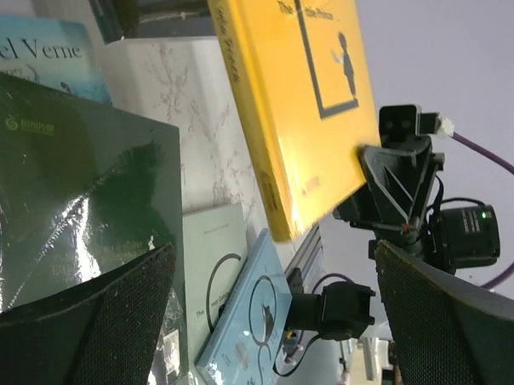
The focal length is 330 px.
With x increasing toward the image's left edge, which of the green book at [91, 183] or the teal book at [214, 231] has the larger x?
the green book
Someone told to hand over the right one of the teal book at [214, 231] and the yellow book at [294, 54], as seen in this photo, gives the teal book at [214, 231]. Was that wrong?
yes
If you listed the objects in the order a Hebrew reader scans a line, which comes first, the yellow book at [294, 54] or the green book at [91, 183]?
the yellow book
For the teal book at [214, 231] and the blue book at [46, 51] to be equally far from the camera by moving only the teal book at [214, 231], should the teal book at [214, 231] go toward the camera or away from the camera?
toward the camera
